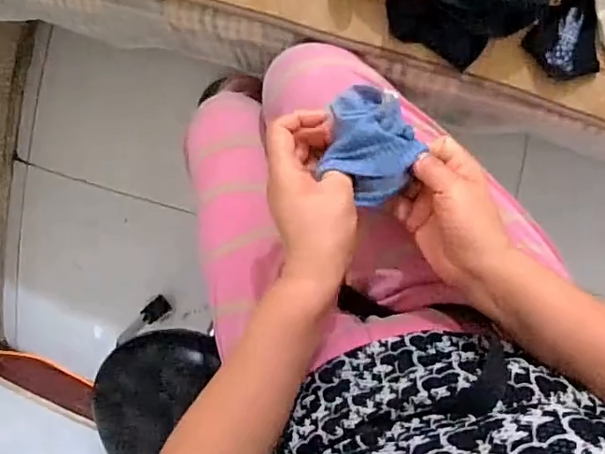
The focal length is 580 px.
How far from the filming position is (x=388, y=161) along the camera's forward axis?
0.427m

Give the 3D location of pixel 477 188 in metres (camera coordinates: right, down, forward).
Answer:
(0.128, -0.027, 0.409)

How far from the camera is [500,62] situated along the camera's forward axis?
1.744 feet

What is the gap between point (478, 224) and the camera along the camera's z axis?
1.313 ft

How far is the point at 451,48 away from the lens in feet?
1.721

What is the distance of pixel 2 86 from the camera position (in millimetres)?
1003

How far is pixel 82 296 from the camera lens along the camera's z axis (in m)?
1.153

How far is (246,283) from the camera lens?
0.575 m

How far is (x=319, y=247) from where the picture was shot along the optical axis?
0.402 metres

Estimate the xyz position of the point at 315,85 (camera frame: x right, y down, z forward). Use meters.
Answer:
(0.011, -0.130, 0.522)

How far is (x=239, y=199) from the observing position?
575 millimetres

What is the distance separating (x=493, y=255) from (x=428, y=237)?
5.9 cm

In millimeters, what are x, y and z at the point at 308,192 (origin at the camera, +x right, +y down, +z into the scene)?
(5, -25, 416)
